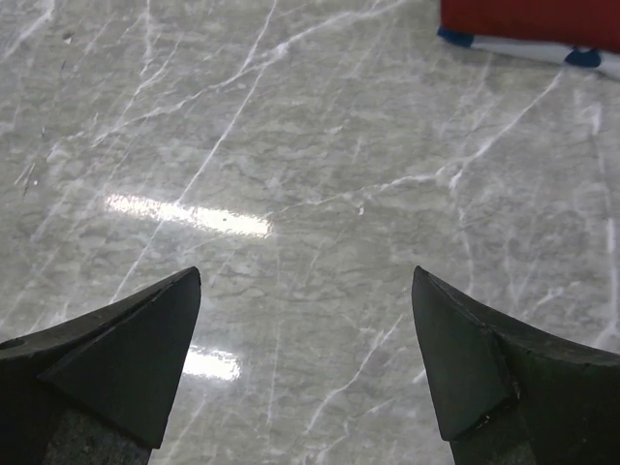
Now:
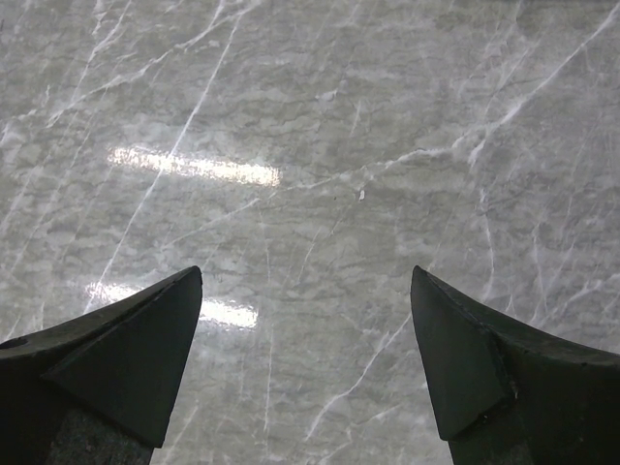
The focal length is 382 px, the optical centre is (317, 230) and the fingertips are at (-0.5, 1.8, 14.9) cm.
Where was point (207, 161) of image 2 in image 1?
[229, 179]
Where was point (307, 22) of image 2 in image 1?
[319, 73]
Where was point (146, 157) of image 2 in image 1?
[176, 174]
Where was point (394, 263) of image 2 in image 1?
[388, 270]
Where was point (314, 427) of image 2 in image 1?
[314, 420]
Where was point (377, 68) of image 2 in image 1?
[375, 110]
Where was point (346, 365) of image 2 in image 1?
[344, 361]
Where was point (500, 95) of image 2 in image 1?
[473, 135]
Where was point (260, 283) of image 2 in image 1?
[270, 285]
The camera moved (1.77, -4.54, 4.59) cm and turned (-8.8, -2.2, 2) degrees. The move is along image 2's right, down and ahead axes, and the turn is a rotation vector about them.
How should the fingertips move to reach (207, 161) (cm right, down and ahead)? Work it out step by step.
In image 1: (229, 179)
Lens distortion: small
Without the rotation = (229, 179) rotated by (8.8, 2.2, -2) degrees = (239, 121)
Disparity in y = 121 - 161 = -40 px
Pixels from centre = 121 - 230 = -109 px
Depth = (focal length * move down - pixels from centre * move ahead) / disparity = (382 * (-4.54) - (-109) * 4.59) / (-40) = (-1734.28 - (-500.31)) / (-40) = -1233.97 / (-40) = 30.8 cm
Right of the camera = (x - centre x) * depth / focal length = (207 - 317) * 30.8 / 382 = -8.9 cm
Down from the camera = (y - centre y) * depth / focal length = (161 - 230) * 30.8 / 382 = -5.6 cm
Offset = (right, down, depth) - fingertips = (-8.9, -5.6, 30.8) - (-0.5, 1.8, 14.9) = (-8.4, -7.4, 15.9) cm
If I closed now, would that point be between the fingertips? no
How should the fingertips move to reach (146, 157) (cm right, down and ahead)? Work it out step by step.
In image 1: (176, 174)
Lens distortion: small
Without the rotation = (176, 174) rotated by (8.8, 2.2, -2) degrees = (185, 118)
Disparity in x = 185 - 146 = 39 px
Pixels from centre = 185 - 317 = -132 px
Depth = (focal length * move right - pixels from centre * move ahead) / disparity = (382 * 1.77 - (-132) * 4.59) / 39 = (676.14 - (-605.88)) / 39 = 1282.02 / 39 = 32.9 cm
Right of the camera = (x - centre x) * depth / focal length = (146 - 317) * 32.9 / 382 = -14.7 cm
Down from the camera = (y - centre y) * depth / focal length = (157 - 230) * 32.9 / 382 = -6.3 cm
Offset = (right, down, depth) - fingertips = (-14.7, -6.3, 32.9) - (-0.5, 1.8, 14.9) = (-14.2, -8.1, 18.0) cm
If I closed now, would that point be between the fingertips? no
